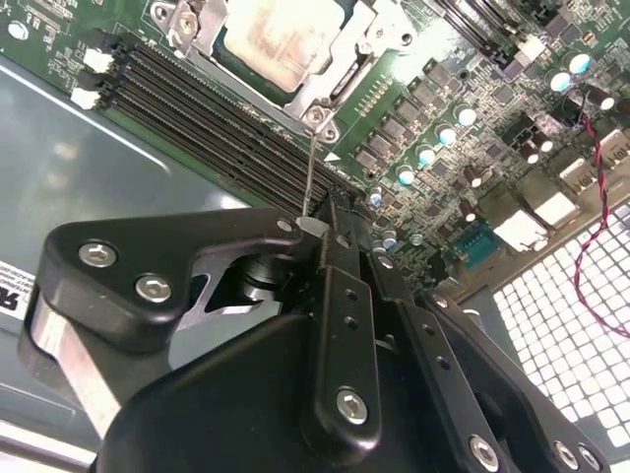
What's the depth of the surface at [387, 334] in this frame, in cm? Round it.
Around 10 centimeters.
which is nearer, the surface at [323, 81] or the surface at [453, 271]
The surface at [323, 81].
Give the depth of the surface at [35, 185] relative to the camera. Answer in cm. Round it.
Around 22 centimeters.
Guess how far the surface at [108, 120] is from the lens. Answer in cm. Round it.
Around 20 centimeters.
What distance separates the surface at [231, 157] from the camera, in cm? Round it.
Around 21 centimeters.
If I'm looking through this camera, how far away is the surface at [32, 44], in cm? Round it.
Around 18 centimeters.
